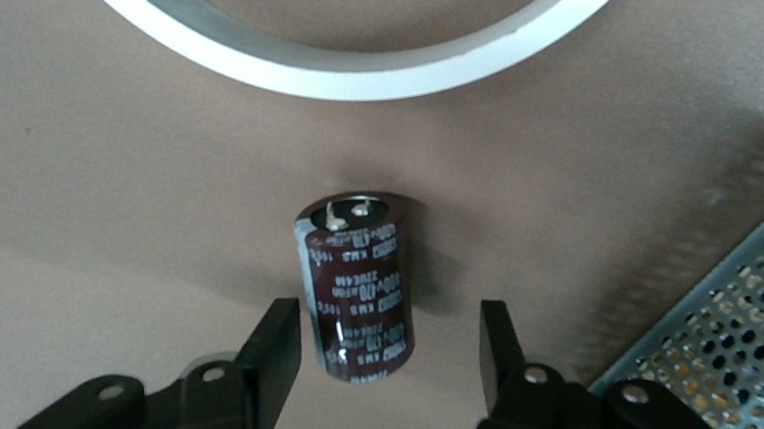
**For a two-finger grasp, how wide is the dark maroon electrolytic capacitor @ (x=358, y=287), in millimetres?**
28 millimetres

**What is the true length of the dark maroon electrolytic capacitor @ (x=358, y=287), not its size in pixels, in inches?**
2.1 inches

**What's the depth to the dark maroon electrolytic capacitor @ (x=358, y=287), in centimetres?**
13.7 centimetres

